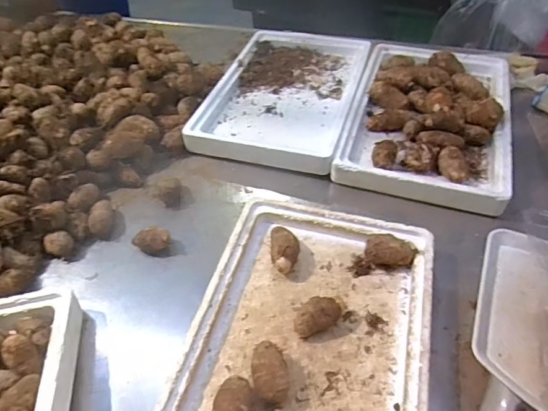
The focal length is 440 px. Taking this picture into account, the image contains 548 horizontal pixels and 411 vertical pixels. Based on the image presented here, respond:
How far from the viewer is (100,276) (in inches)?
27.50

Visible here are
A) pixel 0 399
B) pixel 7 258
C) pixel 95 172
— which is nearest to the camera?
pixel 0 399

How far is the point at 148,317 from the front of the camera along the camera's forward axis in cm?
65.4

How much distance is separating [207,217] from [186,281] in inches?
5.25

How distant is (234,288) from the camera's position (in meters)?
0.65

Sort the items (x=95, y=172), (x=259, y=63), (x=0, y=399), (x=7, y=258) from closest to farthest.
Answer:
1. (x=0, y=399)
2. (x=7, y=258)
3. (x=95, y=172)
4. (x=259, y=63)

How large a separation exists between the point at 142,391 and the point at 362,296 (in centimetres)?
32.6

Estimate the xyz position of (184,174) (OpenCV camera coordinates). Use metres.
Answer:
(-0.176, -0.061, 0.865)

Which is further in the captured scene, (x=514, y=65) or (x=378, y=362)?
(x=514, y=65)

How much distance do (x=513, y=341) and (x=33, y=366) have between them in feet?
1.85

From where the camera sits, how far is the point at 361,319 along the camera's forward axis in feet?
2.02

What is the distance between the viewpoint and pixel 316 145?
85.5 centimetres

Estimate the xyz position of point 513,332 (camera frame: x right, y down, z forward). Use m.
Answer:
(0.263, 0.140, 0.493)

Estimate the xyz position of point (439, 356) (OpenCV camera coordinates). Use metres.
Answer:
(0.224, 0.204, 0.602)

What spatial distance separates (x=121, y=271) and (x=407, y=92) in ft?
2.33

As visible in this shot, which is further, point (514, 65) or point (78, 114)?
point (514, 65)

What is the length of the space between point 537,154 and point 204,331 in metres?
0.70

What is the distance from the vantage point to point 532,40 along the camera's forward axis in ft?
3.79

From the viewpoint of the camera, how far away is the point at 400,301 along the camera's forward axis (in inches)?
25.04

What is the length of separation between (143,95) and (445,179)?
2.064 feet

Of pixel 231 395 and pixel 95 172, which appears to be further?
pixel 95 172

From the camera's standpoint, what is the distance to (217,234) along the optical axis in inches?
29.59

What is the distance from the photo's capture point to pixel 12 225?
699 millimetres
